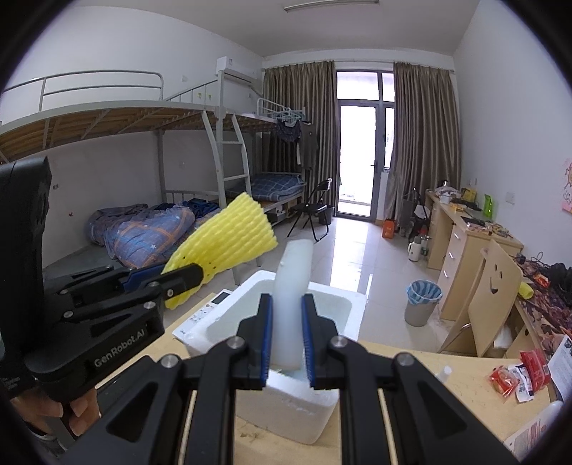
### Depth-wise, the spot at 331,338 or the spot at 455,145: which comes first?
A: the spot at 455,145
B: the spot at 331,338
B: the spot at 331,338

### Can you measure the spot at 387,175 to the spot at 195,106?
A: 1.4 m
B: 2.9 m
B: 2.9 m

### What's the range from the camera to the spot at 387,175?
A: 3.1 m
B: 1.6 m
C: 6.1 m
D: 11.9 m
A: 3.1 m

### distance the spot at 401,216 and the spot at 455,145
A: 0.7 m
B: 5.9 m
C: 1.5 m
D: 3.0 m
C: 1.5 m

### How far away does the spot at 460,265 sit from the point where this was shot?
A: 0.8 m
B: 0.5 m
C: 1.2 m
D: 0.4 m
C: 1.2 m

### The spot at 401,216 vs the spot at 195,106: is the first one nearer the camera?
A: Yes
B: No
B: No

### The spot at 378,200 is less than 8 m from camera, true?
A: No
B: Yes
B: Yes

